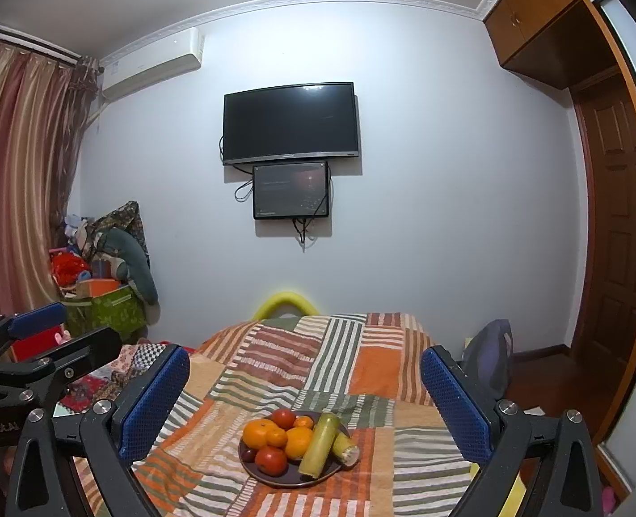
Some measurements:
Q: How far back from the lens is the air conditioner at pixel <155, 64>? A rough figure will do.
A: approx. 4 feet
Q: Tell me how far into the scene the surface at <204, 391> sits, measured from the camera. A rough figure will do.
A: approx. 2 feet
Q: does the surface at <118, 134> exceed 3 feet in distance from the camera
A: yes
Q: How do the surface at <169, 307> and the surface at <402, 451> compare, which is closer to the camera?
A: the surface at <402, 451>
